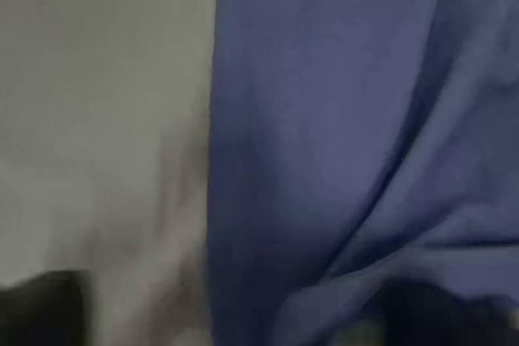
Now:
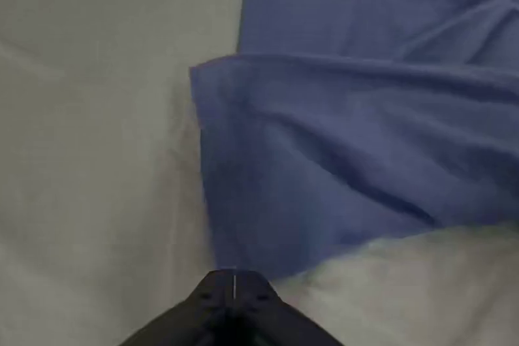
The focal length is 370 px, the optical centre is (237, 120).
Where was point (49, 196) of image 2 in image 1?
[29, 93]
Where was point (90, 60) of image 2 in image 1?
out of view
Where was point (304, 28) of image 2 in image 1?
out of view
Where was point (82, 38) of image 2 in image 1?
out of view
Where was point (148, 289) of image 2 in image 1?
[131, 171]
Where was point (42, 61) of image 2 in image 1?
out of view
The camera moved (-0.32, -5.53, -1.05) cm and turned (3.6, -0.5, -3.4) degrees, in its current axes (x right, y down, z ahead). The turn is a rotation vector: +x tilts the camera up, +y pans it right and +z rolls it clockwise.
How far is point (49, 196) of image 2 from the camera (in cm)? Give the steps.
In image 1: (29, 93)
Lens distortion: too large to triangulate
Depth ~ 19.9 cm
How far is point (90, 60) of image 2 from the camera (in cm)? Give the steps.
In image 1: out of view, so can't triangulate
Depth ~ 26.3 cm
